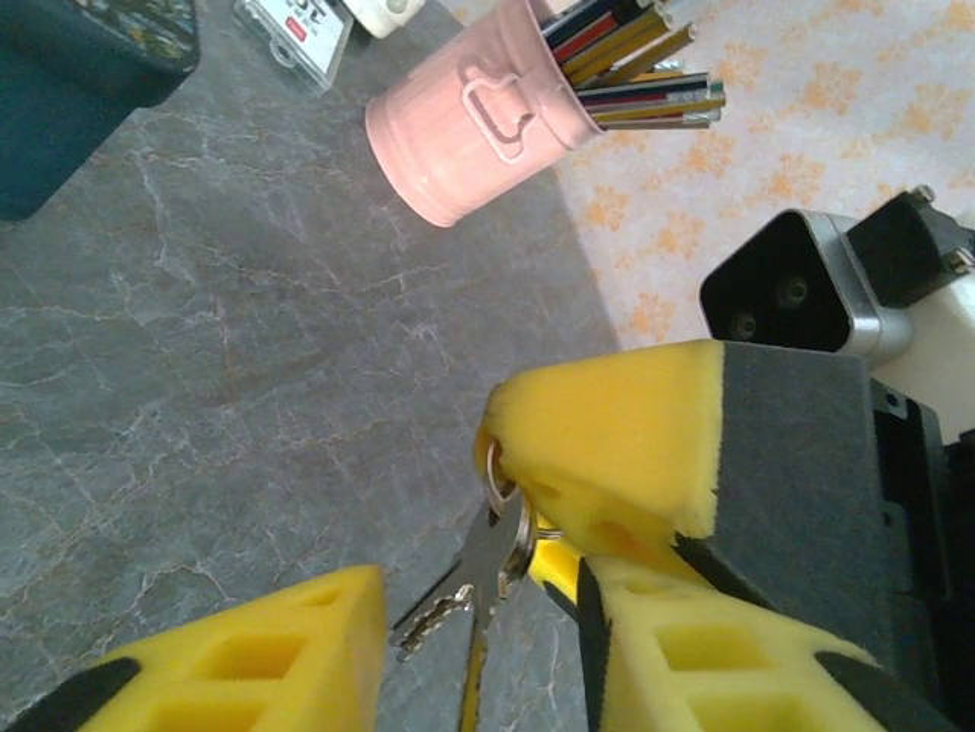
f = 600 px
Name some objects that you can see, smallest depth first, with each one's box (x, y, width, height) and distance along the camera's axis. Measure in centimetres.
- dark teal container: [0, 0, 200, 221]; 12.4 cm
- pencil: [562, 3, 110, 72]; 26.1 cm
- pencil: [594, 24, 102, 63]; 27.3 cm
- clear plastic case: [233, 0, 120, 93]; 31.4 cm
- pink metal bucket: [366, 0, 234, 227]; 31.6 cm

